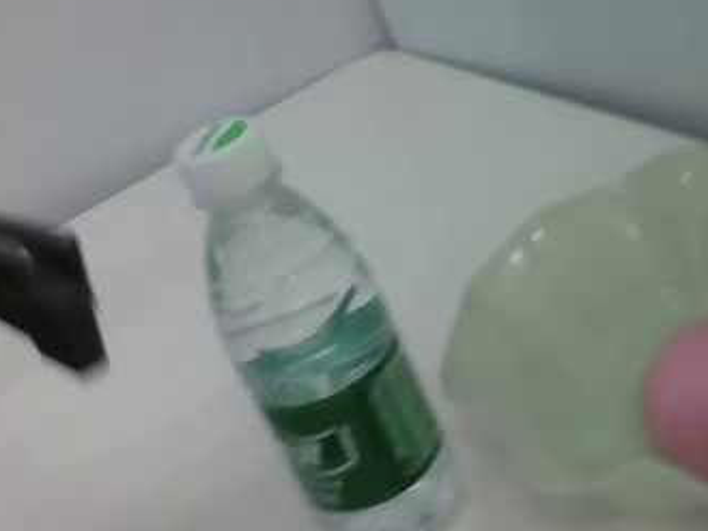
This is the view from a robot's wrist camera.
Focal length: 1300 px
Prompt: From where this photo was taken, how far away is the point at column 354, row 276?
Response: Estimated at 467 millimetres.

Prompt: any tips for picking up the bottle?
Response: Grip it gently around the body, since it looks like thin plastic that could crush if squeezed hard.

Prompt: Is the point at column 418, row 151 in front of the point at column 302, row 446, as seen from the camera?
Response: No.

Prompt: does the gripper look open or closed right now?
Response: It looks open, with the dark piece at the left edge and the pink one at the right edge far apart.

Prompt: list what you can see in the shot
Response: water bottle, pale green bowl, dark piece at left, pink rounded thing at right, white surface

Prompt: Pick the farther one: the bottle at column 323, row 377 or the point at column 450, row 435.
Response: The point at column 450, row 435, it's more distant.

